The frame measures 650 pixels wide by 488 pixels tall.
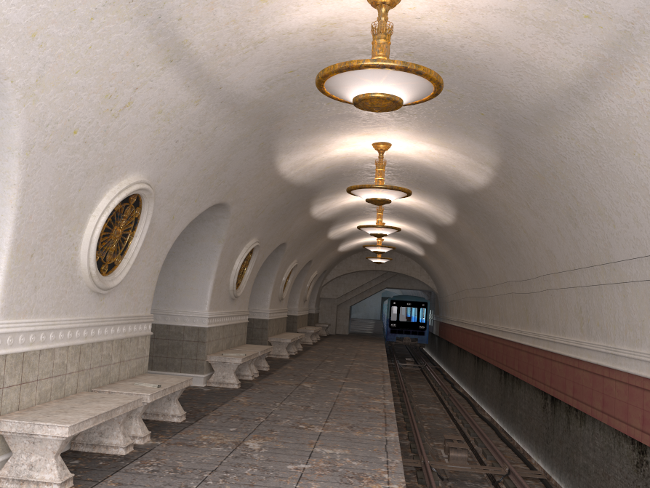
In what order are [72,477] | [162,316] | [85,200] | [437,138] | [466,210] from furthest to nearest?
[466,210] → [162,316] → [437,138] → [85,200] → [72,477]

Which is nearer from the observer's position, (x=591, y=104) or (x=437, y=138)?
(x=591, y=104)

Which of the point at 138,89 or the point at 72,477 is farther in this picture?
the point at 138,89

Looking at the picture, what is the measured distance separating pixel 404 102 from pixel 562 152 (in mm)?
2625

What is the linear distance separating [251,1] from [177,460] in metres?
4.00

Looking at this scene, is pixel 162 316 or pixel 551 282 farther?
pixel 162 316

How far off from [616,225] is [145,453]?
5295mm

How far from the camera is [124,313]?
23.4 ft

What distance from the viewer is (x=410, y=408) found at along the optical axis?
14874 mm

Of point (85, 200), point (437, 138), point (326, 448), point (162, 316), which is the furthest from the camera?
point (162, 316)

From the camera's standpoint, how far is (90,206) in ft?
18.8

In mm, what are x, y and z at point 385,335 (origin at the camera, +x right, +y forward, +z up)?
(3322, 35335, -5022)

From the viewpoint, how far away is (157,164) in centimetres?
653

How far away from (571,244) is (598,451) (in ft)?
8.74

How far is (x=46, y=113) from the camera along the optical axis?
14.7 ft

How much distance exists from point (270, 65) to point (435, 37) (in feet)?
5.17

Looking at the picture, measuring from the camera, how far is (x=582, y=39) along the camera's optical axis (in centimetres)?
493

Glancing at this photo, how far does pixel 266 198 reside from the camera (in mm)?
10928

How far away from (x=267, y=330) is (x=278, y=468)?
1087cm

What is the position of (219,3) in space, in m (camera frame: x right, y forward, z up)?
(-0.79, 4.84, 1.80)

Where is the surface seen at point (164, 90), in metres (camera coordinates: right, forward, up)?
(-1.38, 5.55, 1.32)

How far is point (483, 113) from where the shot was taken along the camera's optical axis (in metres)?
7.46

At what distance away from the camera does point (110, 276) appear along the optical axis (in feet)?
21.4
